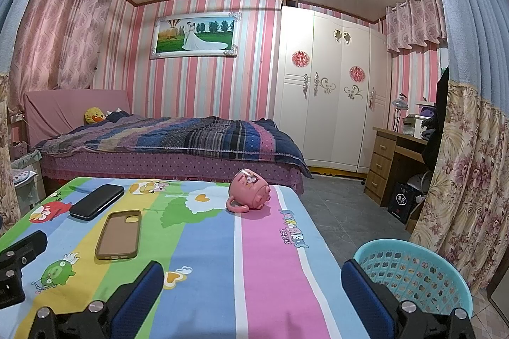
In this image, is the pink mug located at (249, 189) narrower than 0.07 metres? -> no
